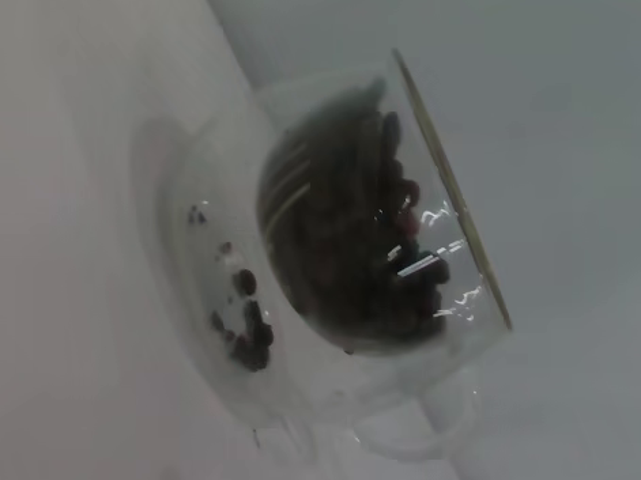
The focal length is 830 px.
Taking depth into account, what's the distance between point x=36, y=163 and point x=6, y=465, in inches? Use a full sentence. As the crow flies, point x=36, y=163 to point x=6, y=465 is 2.8 inches.
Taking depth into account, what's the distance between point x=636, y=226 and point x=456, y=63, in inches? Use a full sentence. As the crow flies, point x=636, y=226 to point x=456, y=63 is 6.6 inches.
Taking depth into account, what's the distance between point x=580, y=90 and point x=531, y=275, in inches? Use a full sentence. As the crow flies, point x=580, y=90 to point x=531, y=275 is 5.1 inches.
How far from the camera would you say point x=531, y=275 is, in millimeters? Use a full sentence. Seen from the camera, point x=531, y=275 lies at a depth of 551 millimeters.
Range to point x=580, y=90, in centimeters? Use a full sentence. The depth of point x=580, y=90 is 48.1 centimeters.
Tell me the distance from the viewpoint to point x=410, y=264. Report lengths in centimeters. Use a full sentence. Point x=410, y=264 lies at roughly 20.4 centimeters from the camera.
